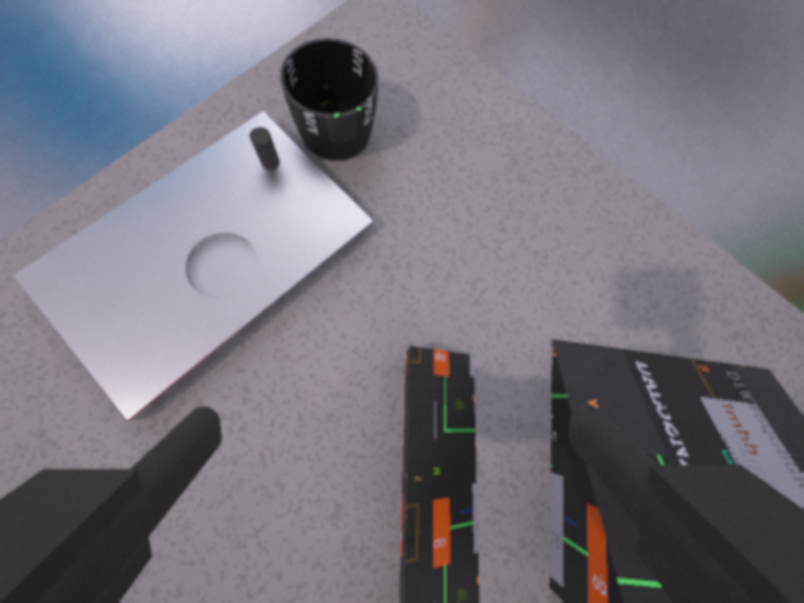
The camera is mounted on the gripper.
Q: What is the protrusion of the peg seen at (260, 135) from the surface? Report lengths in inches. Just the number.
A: 1.0
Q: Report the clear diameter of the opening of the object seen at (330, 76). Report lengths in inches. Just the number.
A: 2.1
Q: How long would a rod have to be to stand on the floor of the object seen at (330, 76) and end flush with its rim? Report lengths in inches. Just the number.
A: 1.7
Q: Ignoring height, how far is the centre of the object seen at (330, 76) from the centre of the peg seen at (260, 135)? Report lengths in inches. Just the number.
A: 2.1
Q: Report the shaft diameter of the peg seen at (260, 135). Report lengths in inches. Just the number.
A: 0.5
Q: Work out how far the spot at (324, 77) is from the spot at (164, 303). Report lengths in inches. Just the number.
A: 7.0
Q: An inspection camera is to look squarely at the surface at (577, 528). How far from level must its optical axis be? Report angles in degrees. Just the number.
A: 0
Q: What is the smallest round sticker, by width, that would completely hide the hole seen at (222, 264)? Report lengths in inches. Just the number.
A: 1.6
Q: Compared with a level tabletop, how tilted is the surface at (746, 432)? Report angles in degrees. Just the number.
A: 28
